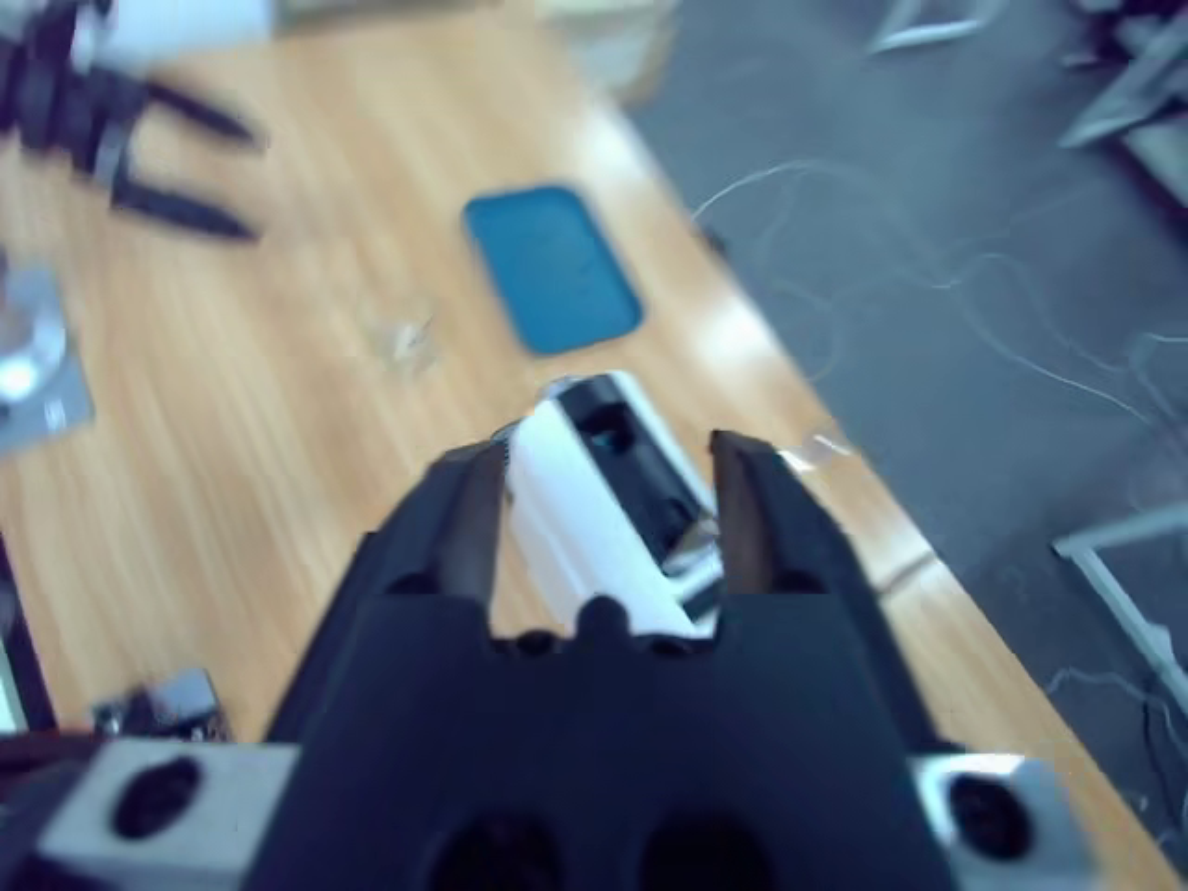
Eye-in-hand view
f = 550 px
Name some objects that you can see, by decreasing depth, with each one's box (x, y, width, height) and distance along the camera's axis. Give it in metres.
1. white metal frame: [1060, 7, 128, 141]; 2.384 m
2. white metal frame: [1052, 503, 136, 212]; 1.527 m
3. small clear plastic object: [780, 427, 74, 48]; 0.666 m
4. blue tray: [464, 186, 180, 169]; 0.666 m
5. small clear plastic object: [358, 290, 78, 87]; 0.603 m
6. gray metal block: [0, 269, 95, 189]; 0.494 m

